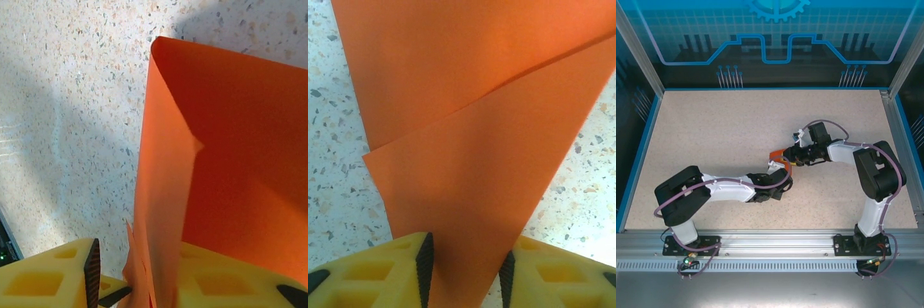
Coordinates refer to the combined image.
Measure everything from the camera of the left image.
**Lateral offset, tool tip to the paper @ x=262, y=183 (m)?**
0.045 meters to the right

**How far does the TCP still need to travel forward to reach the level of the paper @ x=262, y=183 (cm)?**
1.6 centimeters

